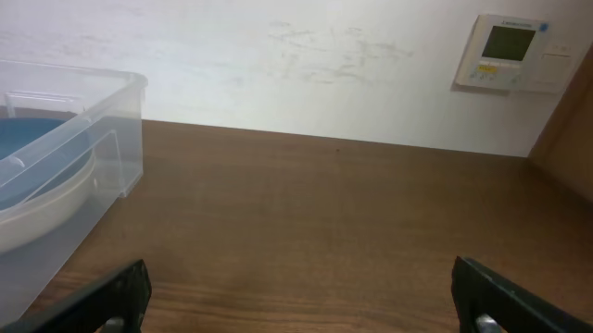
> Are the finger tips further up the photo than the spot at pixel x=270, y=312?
Yes.
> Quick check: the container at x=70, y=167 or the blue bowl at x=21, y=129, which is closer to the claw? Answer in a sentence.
For the container at x=70, y=167 versus the blue bowl at x=21, y=129, the item nearer the tool tip is the container.
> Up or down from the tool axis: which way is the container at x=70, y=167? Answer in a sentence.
For pointing at the container at x=70, y=167, the required vertical shift in the gripper frame is down.
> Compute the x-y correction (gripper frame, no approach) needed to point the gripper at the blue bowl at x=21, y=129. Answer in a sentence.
Aligning the claw with the blue bowl at x=21, y=129 in the end effector's frame takes 33.7 cm to the left and 4.1 cm down.
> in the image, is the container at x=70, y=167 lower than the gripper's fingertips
No.
